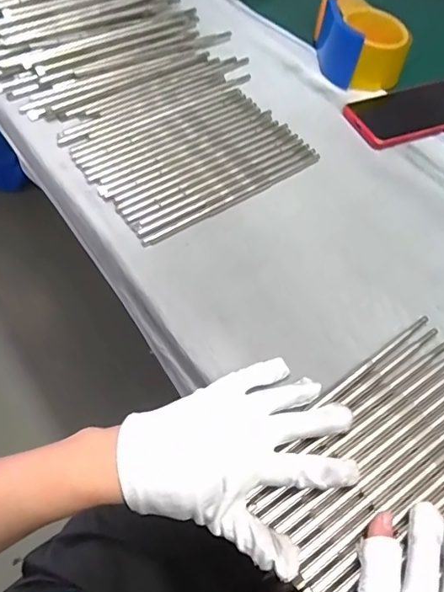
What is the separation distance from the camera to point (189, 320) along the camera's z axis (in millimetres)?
409

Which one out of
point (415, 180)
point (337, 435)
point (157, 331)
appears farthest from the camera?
point (415, 180)

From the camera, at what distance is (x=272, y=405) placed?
0.34m

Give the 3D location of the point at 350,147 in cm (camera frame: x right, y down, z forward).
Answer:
(13.8, -15.7, 53.5)

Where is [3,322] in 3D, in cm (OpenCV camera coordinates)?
(-69.3, 8.9, 154.4)

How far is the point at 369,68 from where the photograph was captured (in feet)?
1.90

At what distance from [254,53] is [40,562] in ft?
2.05

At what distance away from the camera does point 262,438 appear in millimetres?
323

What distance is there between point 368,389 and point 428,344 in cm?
7.0

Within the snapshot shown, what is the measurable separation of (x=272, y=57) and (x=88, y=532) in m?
0.58

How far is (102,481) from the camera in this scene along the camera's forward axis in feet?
0.96

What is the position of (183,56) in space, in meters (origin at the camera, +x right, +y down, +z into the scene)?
(-0.047, -0.289, 0.617)

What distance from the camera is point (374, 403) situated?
0.36 m

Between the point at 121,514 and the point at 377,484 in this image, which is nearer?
the point at 377,484

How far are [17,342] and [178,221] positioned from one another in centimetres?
128.5

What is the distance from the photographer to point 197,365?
386 millimetres

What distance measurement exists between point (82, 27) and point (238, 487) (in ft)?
1.91

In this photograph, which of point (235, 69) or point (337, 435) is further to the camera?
point (235, 69)

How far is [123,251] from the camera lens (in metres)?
0.45

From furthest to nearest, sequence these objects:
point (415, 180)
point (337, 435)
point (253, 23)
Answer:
point (253, 23)
point (415, 180)
point (337, 435)

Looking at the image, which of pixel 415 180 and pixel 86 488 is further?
pixel 415 180

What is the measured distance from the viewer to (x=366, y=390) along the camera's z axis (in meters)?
0.36

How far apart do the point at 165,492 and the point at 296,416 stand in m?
0.10
